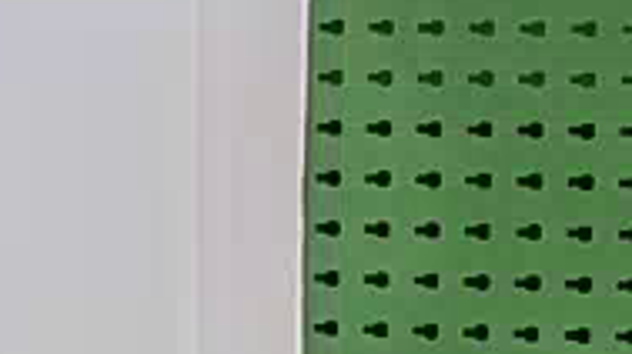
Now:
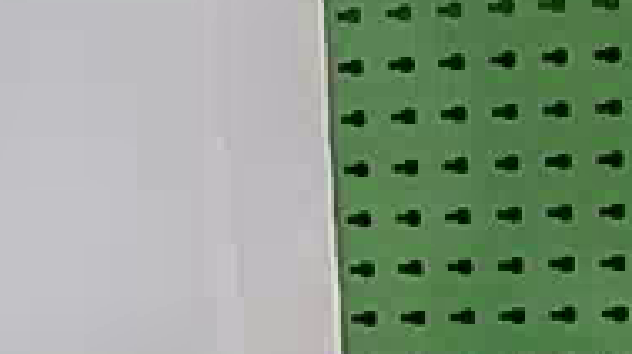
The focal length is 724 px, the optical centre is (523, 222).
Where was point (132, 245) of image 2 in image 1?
[93, 294]
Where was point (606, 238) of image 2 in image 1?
[572, 310]
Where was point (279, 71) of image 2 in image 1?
[257, 127]
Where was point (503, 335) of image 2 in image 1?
out of view
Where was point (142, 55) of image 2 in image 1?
[121, 104]
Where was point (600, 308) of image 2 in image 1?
out of view
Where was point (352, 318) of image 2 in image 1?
out of view
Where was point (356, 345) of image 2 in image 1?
out of view
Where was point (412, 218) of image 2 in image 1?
[381, 279]
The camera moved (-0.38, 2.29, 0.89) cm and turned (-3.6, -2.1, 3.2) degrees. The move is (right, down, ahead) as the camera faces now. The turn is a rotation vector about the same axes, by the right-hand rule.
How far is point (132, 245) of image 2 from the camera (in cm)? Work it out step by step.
In image 1: (93, 294)
Lens distortion: small
Without the rotation = (93, 294) rotated by (3.6, 2.1, -3.2) degrees = (134, 270)
Parallax in y = 270 - 245 = 25 px
Pixels from centre = 270 - 222 = 48 px
Depth = (focal length * move down - pixels from centre * move ahead) / parallax = (724 * 2.29 - 48 * 0.89) / 25 = (1657.96 - 42.72) / 25 = 1615.24 / 25 = 64.6 cm
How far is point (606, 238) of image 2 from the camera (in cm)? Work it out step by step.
In image 1: (572, 310)
Lens distortion: small
Without the rotation = (572, 310) rotated by (3.6, 2.1, -3.2) degrees = (602, 261)
Parallax in y = 261 - 238 = 23 px
Pixels from centre = 261 - 222 = 39 px
Depth = (focal length * move down - pixels from centre * move ahead) / parallax = (724 * 2.29 - 39 * 0.89) / 23 = (1657.96 - 34.71) / 23 = 1623.25 / 23 = 70.6 cm
